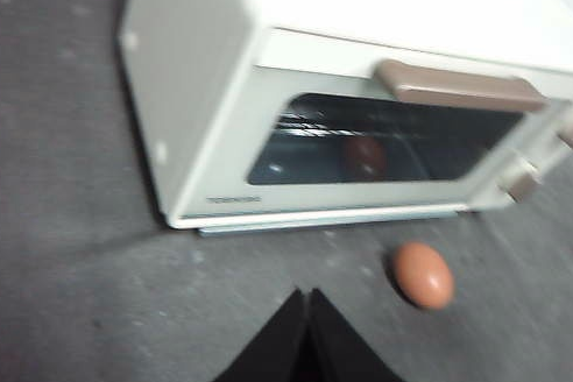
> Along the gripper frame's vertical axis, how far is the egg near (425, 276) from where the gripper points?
16.4 cm down.
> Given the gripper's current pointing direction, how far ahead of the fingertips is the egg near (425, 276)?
28.2 cm.
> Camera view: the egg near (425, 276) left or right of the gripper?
Right.
